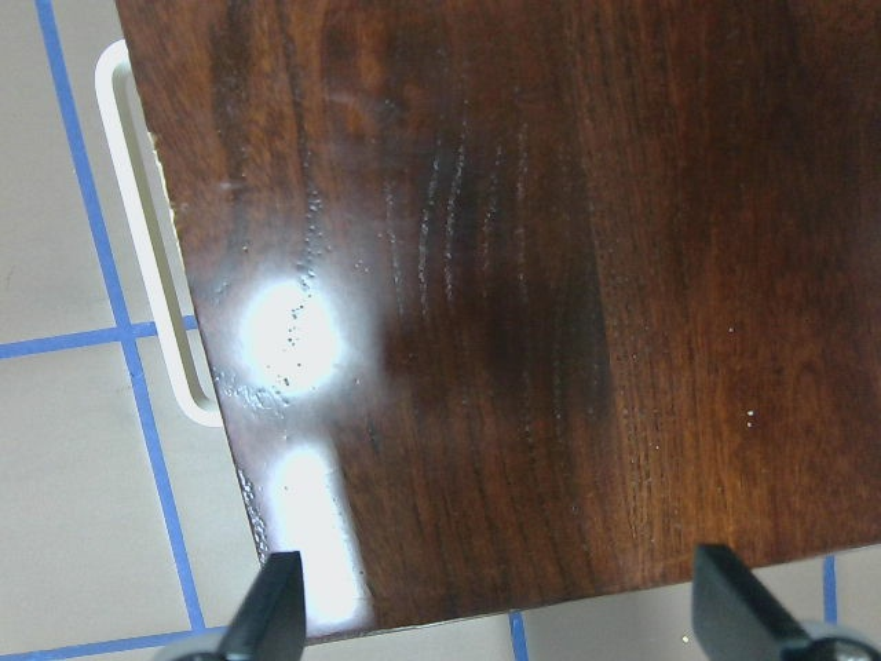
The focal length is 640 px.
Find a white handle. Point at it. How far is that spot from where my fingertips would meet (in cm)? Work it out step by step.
Where the fingertips would meet: pixel (493, 562), depth ≈ 16.0 cm
White handle: pixel (114, 69), depth ≈ 26.1 cm
Forward = object depth - fingertip depth = 26.1 - 16.0 = 10.1 cm
Right of the fingertips ≈ -14.7 cm
Down from the fingertips ≈ -16.6 cm
Total distance = √(forward² + right² + down²) = √(10.1² + (-14.7)² + (-16.6)²) = 24.4 cm
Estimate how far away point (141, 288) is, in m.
0.442
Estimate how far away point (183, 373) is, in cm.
29.1
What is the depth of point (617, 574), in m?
0.254
